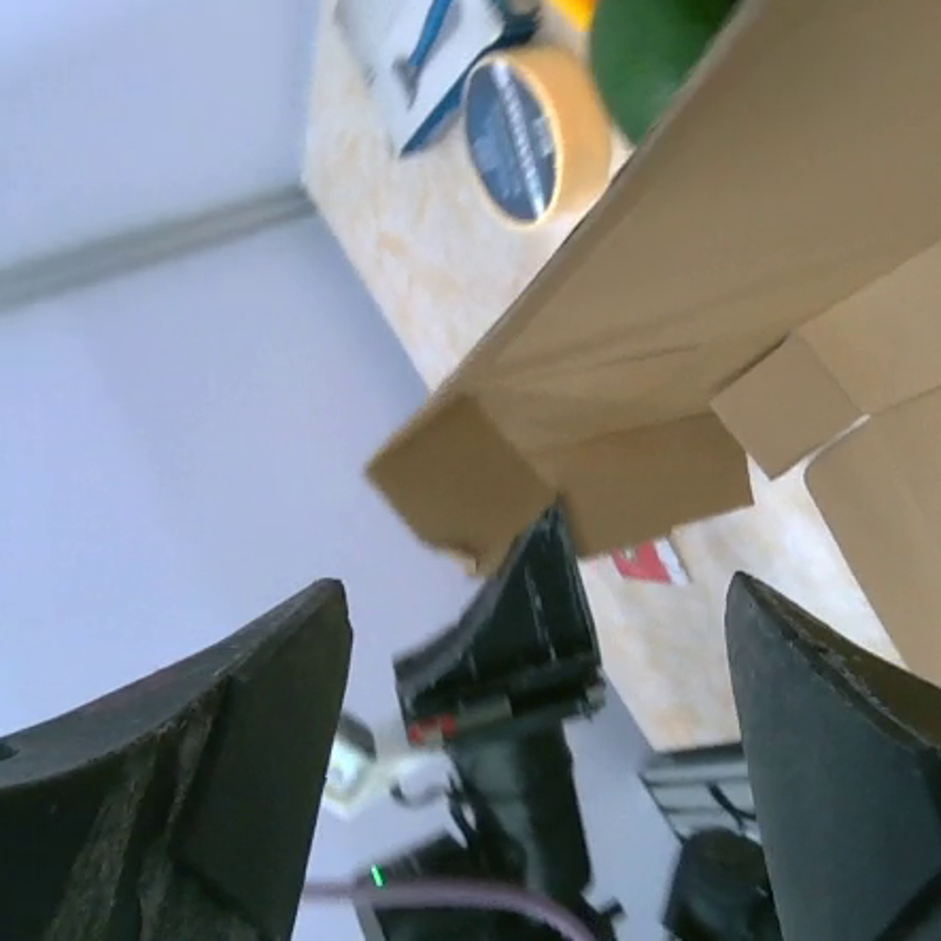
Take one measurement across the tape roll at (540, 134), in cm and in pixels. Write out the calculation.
Physical size ≈ 9.4 cm
Edges: (504, 52), (567, 210)
Size in the image = sqrt((567 - 504)^2 + (210 - 52)^2) = 170 px
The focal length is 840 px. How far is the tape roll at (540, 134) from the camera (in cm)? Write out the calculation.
Distance = focal length * physical size / size in the image = 840 * 9.4 / 170 = 46.4 cm
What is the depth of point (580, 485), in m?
0.434
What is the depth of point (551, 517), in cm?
42.0
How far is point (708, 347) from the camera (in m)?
0.373
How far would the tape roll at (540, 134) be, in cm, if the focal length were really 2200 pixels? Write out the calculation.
Distance = focal length * physical size / size in the image = 2200 * 9.4 / 170 = 121.6 cm
